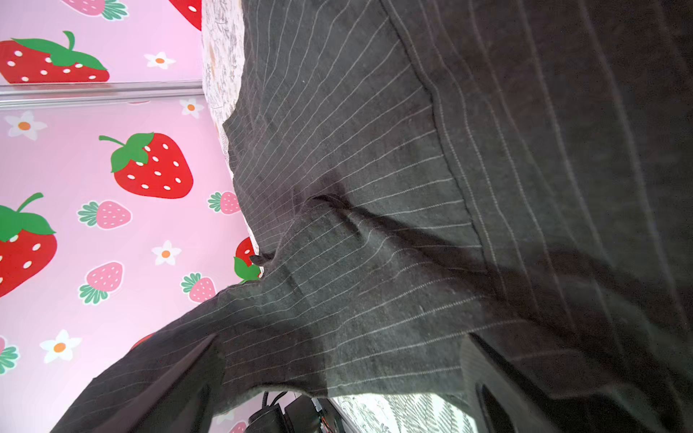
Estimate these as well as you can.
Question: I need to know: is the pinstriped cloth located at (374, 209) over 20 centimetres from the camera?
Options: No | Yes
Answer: No

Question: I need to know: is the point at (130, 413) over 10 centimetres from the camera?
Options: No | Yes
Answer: No

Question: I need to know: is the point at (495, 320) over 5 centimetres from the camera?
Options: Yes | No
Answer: Yes

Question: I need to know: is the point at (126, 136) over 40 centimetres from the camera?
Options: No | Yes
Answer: Yes

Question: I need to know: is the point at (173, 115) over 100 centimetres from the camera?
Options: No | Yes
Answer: No

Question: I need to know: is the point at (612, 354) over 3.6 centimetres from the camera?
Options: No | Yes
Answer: Yes

